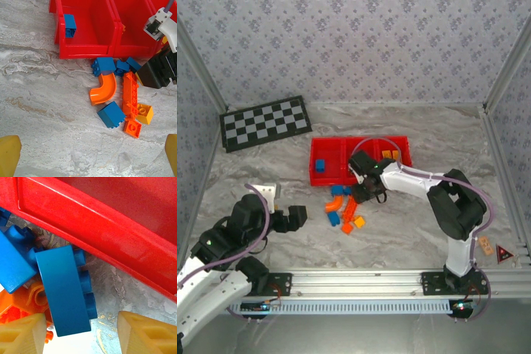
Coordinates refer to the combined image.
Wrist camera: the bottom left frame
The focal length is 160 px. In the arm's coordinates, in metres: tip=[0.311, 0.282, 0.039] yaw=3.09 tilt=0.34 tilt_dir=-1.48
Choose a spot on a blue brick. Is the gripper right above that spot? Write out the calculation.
Blue brick: at (64, 290)
Going straight down, the gripper lands at: (82, 319)
Error right in the picture ~ -0.009 m
Error up in the picture ~ 0.022 m
Picture right, in the arm's axes = (cos(yaw), sin(yaw)) = (cos(3.09), sin(3.09)) = (-0.999, 0.052)
Picture up, in the arm's axes = (-sin(yaw), cos(yaw)) = (-0.052, -0.999)
Move = error right * picture right + error up * picture up = -0.009 * (-0.999, 0.052) + 0.022 * (-0.052, -0.999) = (0.008, -0.022) m
Target = tip + move = (0.311, 0.282) + (0.008, -0.022) = (0.319, 0.260) m
Distance to move = sqrt(0.008**2 + (-0.022)**2) = 0.023 m
Lined up (within 0.02 m)? 0.023 >= 0.02, so no
